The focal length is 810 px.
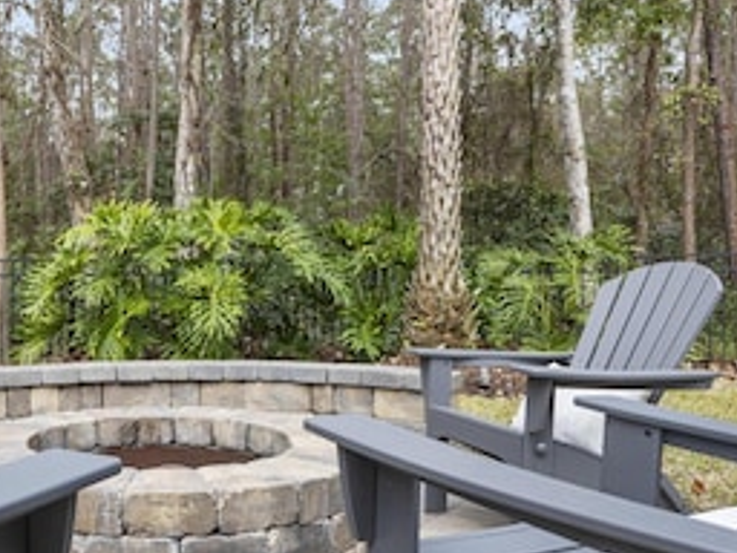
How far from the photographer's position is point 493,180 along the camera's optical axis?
13.8 metres

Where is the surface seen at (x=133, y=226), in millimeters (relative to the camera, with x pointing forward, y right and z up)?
(5032, -1522, 328)

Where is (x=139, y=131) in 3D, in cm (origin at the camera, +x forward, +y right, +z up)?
(1440, -424, 270)

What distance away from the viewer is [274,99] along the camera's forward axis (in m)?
14.3

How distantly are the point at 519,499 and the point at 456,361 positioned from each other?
6.80ft

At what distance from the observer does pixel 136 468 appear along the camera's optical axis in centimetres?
237

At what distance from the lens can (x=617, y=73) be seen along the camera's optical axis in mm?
20548

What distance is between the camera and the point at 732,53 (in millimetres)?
16201

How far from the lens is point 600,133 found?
70.6 ft

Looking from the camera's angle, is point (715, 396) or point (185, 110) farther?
point (185, 110)

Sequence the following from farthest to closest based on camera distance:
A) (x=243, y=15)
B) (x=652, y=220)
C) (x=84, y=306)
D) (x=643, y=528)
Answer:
(x=652, y=220) > (x=243, y=15) > (x=84, y=306) > (x=643, y=528)

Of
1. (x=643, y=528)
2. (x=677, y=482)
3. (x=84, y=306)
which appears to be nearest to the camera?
(x=643, y=528)

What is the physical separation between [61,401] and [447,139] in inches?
124

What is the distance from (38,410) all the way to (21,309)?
1425 millimetres

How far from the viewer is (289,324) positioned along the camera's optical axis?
18.4ft

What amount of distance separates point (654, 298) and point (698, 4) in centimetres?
862

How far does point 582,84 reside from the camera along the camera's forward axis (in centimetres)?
2172

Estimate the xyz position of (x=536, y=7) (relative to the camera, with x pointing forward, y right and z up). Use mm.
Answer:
(13756, 2426, 4214)

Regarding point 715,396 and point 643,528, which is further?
point 715,396

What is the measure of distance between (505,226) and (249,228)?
7.32m

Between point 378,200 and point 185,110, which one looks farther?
point 378,200

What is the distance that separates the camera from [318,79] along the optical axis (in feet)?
57.2

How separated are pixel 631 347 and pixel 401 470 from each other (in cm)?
200
